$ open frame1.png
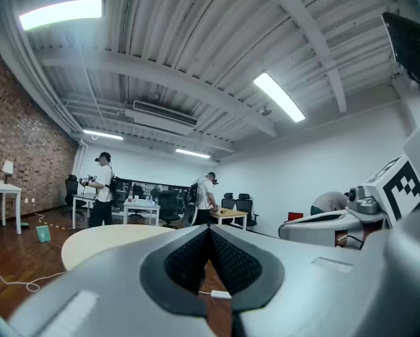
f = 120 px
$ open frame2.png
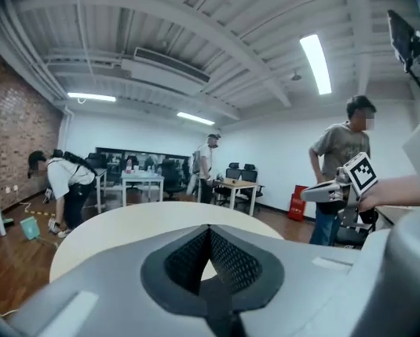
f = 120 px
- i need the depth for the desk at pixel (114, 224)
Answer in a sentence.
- The scene depth at the desk at pixel (114, 224) is 46 cm.
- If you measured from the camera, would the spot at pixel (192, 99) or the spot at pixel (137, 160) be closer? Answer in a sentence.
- Of the spot at pixel (192, 99) and the spot at pixel (137, 160), the lower depth value goes to the spot at pixel (192, 99).
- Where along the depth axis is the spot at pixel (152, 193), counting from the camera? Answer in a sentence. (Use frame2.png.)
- Along the camera's viewing axis, the spot at pixel (152, 193) is 344 cm out.
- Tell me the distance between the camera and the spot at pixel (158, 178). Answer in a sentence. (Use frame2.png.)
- The scene depth at the spot at pixel (158, 178) is 215 cm.
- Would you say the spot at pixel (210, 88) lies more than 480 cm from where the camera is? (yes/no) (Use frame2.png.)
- no
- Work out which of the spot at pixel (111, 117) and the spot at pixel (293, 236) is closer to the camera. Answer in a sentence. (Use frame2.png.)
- Depth-wise, of the spot at pixel (111, 117) and the spot at pixel (293, 236), the nearer is the spot at pixel (293, 236).
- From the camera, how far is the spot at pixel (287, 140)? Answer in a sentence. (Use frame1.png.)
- The spot at pixel (287, 140) has a depth from the camera of 271 cm.
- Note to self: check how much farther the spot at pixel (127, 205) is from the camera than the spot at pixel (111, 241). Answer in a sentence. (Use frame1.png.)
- The distance from the camera to the spot at pixel (127, 205) exceeds that to the spot at pixel (111, 241) by 148 cm.
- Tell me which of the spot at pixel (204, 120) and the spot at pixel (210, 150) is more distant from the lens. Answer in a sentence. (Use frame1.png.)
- Of the spot at pixel (204, 120) and the spot at pixel (210, 150), the more remote from the camera is the spot at pixel (210, 150).
